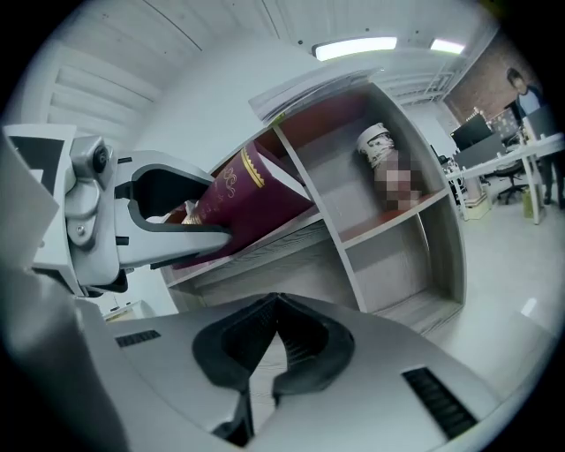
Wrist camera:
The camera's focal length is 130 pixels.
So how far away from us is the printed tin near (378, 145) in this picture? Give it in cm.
~22.0 cm
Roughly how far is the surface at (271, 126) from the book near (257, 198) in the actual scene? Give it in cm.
~22.7 cm
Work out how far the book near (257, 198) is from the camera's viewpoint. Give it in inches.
~3.9 in
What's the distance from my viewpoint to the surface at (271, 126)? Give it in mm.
~234 mm
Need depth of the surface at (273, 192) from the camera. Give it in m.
~0.099 m
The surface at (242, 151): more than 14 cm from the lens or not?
nope
